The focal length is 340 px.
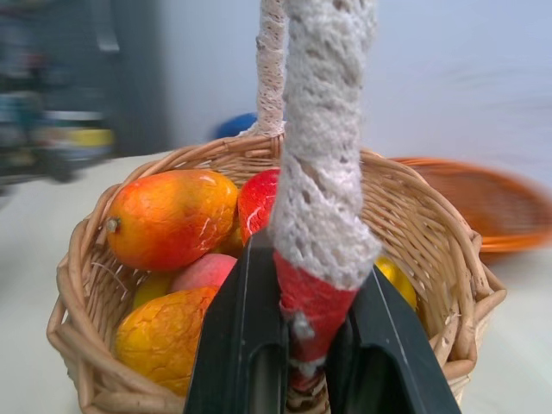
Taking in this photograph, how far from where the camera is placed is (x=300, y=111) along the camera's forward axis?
5.9 cm

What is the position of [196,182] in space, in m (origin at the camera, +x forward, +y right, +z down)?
(0.197, -0.044, -0.014)

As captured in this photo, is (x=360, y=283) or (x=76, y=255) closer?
(x=360, y=283)

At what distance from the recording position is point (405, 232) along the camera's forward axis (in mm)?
217

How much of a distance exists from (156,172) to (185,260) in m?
0.065

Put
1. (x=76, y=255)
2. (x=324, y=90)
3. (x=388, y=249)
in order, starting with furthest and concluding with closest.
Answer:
1. (x=388, y=249)
2. (x=76, y=255)
3. (x=324, y=90)

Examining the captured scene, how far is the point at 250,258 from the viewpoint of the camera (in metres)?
0.071

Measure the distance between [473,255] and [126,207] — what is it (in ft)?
0.549

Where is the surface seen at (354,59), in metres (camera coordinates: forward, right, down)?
(0.057, 0.014, -0.024)

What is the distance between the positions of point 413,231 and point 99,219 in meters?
0.183

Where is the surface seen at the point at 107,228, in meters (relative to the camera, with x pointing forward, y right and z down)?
(0.177, -0.086, 0.012)

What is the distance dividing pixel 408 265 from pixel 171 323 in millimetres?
154

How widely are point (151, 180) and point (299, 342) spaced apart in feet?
0.507

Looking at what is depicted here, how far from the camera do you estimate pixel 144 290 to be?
0.642ft

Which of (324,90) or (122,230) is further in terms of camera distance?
(122,230)

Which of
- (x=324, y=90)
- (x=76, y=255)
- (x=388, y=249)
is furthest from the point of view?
(x=388, y=249)

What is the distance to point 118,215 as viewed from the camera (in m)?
0.175

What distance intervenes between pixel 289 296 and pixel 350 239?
0.014 metres

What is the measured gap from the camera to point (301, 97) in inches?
2.32

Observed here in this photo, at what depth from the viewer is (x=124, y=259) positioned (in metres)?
0.178

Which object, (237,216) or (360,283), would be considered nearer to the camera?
(360,283)

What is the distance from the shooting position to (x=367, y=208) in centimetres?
22.8

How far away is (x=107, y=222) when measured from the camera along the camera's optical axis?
0.178 m
